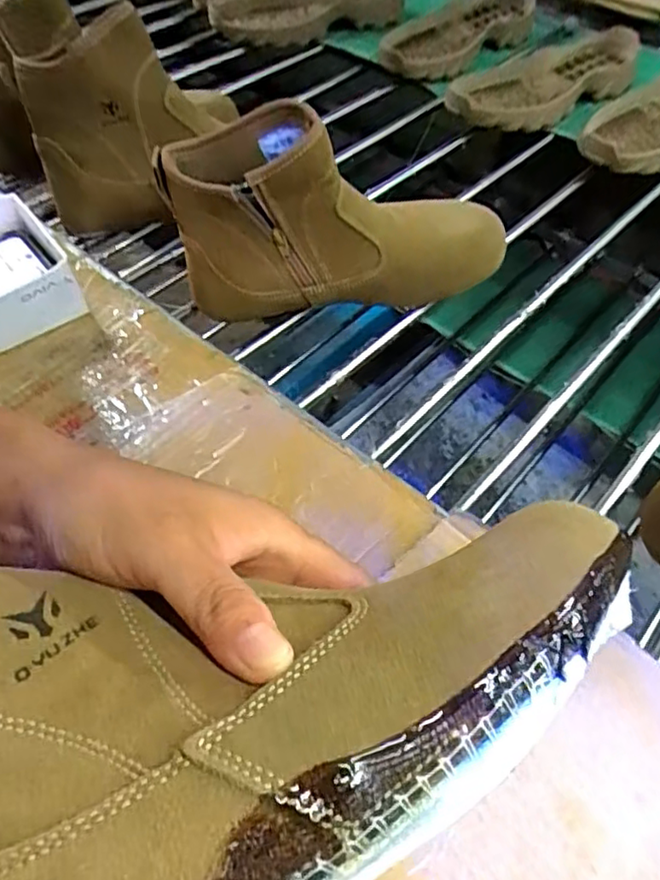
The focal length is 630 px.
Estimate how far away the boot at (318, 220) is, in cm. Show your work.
Edges: (183, 251), (504, 225)
Physical span ≈ 24.1 cm
Apparent span = sqrt((504 - 183)^2 + (251 - 225)^2) = 322 px
Depth = focal length * physical span / apparent span = 630 * 24.1 / 322 = 47.2 cm
